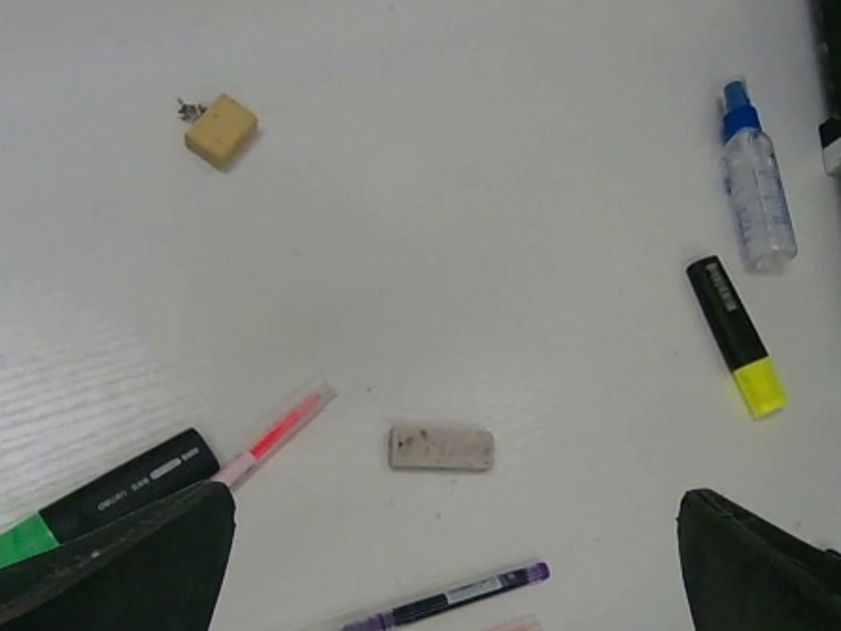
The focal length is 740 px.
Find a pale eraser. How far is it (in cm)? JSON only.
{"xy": [441, 448], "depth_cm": 37.8}
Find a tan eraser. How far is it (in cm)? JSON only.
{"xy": [223, 129], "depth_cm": 37.4}
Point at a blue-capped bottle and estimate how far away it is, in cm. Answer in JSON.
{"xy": [755, 172], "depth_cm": 47.7}
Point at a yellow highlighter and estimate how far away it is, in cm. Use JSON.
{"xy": [736, 335], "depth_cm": 45.6}
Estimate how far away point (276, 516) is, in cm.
35.4
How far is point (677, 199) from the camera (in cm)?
48.1
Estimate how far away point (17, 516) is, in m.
0.32
